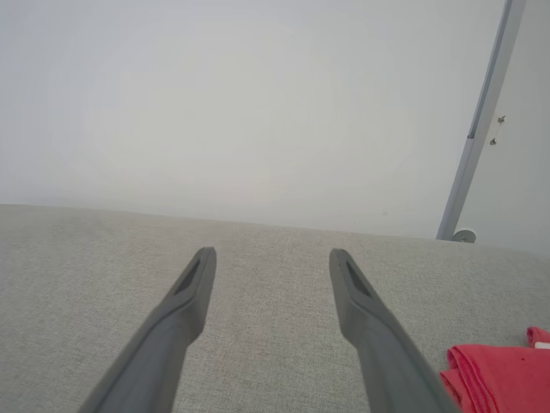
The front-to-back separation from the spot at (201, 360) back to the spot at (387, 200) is 12.5 inches.
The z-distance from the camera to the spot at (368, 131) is 19.2 inches.
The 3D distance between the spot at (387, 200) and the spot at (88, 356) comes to 19.6 inches.
